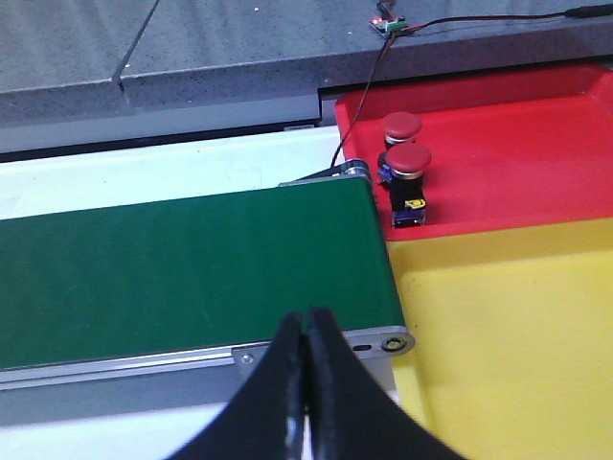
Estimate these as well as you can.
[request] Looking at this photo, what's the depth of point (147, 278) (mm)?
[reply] 342 mm.
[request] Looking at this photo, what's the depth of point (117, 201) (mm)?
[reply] 525 mm.
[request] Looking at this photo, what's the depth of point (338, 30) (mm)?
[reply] 567 mm.
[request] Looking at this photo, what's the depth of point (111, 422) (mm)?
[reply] 342 mm.
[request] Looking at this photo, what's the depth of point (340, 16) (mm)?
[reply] 597 mm.
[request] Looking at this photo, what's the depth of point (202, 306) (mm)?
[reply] 320 mm.
